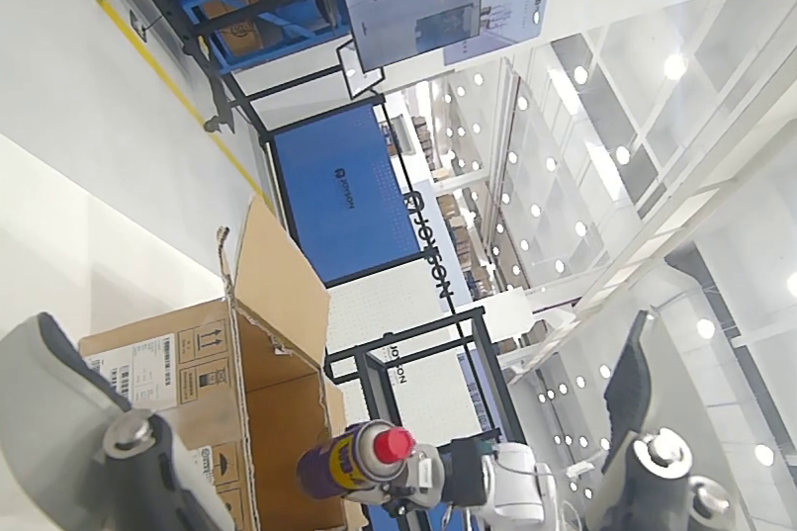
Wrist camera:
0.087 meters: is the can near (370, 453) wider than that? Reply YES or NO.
NO
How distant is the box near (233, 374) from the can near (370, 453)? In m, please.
Best guess: 0.161 meters.
